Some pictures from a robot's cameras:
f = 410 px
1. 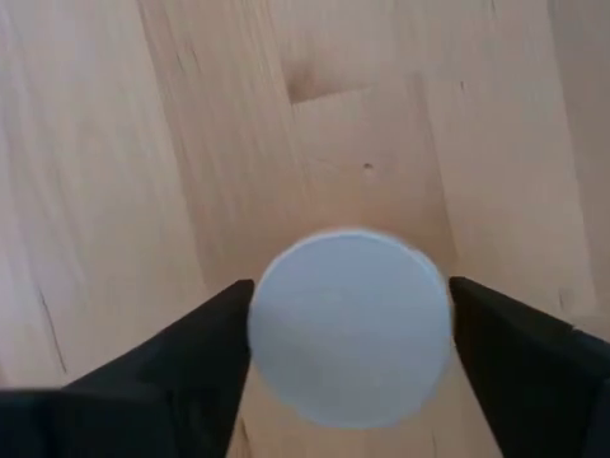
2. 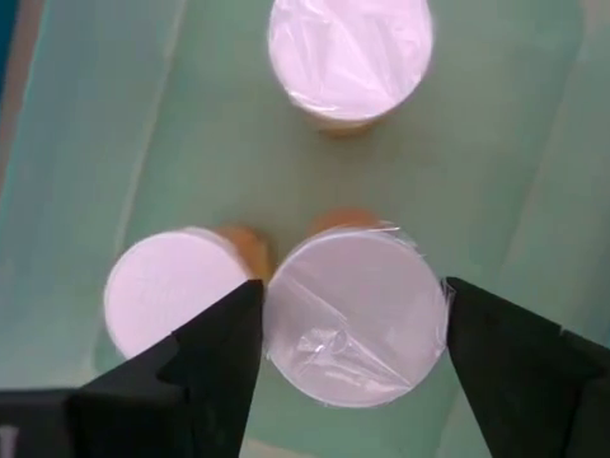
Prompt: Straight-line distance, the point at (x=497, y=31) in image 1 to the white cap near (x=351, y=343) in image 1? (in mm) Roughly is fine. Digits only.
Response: 116

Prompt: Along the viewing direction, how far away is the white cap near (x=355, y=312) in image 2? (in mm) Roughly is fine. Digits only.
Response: 93

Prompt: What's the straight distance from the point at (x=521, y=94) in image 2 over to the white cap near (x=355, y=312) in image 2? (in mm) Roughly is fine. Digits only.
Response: 129

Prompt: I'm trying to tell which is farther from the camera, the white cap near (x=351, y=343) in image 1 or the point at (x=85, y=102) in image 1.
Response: point at (x=85, y=102) in image 1

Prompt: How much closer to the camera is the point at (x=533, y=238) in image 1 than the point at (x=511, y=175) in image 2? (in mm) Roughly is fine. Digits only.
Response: 32

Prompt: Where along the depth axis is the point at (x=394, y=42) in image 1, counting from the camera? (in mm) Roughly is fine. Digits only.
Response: 136

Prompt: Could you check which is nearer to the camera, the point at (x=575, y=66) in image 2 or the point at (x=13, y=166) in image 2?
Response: point at (x=575, y=66) in image 2

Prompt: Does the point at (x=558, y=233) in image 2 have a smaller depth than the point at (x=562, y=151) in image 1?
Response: no

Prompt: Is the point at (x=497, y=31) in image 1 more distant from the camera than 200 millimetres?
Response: no

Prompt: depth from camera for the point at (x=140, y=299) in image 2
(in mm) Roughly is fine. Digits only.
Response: 122

